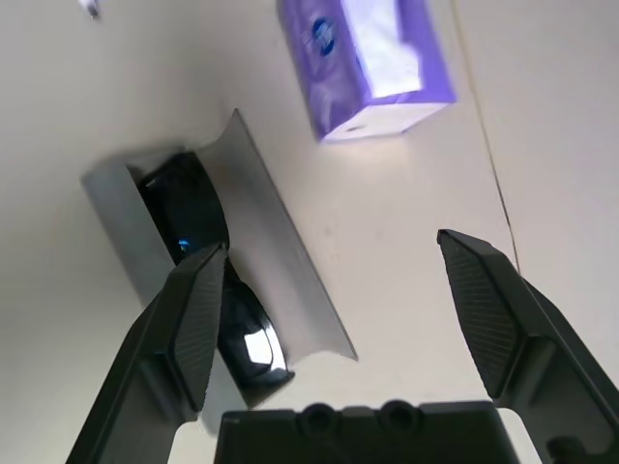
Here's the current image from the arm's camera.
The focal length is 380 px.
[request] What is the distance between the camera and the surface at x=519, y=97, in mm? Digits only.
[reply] 434
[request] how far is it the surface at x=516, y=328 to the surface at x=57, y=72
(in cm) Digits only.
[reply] 25.8
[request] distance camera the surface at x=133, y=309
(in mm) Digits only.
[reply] 207
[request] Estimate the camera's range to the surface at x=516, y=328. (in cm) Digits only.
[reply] 7.9
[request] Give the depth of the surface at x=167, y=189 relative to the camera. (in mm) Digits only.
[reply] 208
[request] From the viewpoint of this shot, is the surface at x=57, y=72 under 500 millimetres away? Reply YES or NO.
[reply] YES.
